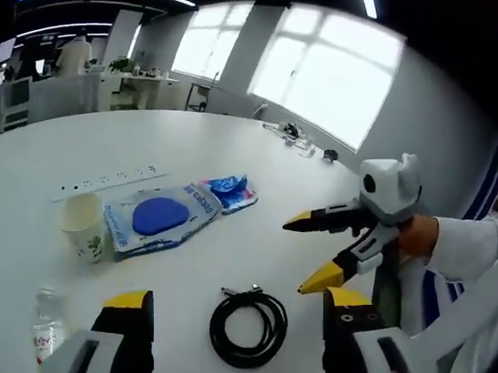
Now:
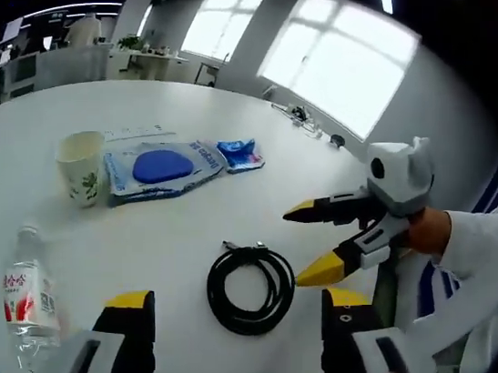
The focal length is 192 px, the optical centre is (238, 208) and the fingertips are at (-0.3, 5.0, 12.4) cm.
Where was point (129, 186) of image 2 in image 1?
[131, 241]
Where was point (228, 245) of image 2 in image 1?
[226, 291]
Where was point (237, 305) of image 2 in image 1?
[236, 343]
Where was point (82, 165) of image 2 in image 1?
[86, 231]
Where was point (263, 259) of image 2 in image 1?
[259, 301]
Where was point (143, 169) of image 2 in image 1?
[142, 221]
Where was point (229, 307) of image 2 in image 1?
[229, 345]
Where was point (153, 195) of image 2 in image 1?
[154, 248]
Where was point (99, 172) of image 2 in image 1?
[102, 231]
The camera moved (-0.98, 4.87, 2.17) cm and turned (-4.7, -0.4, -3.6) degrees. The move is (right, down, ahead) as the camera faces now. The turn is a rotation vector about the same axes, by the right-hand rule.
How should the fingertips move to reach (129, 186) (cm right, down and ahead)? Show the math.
In image 1: (131, 241)
Lens distortion: too large to triangulate
Depth by eye ≈ 23.9 cm
Right of the camera ≈ -15.4 cm
Down from the camera ≈ -3.1 cm
From the fingertips = (right, down, depth) − fingertips = (-15.4, -3.1, 23.9) − (-0.3, 5.0, 12.4) = (-15.1, -8.1, 11.5) cm
Between the fingers? no
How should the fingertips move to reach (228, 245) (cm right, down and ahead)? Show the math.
In image 1: (226, 291)
Lens distortion: too large to triangulate
Depth by eye ≈ 24.7 cm
Right of the camera = (x − centre x) × depth ÷ focal length = (228 − 238) × 24.7 ÷ 192 = -1.3 cm
Down from the camera = (y − centre y) × depth ÷ focal length = (245 − 208) × 24.7 ÷ 192 = 4.8 cm
From the fingertips = (right, down, depth) − fingertips = (-1.3, 4.8, 24.7) − (-0.3, 5.0, 12.4) = (-1.0, -0.2, 12.3) cm
Between the fingers? no
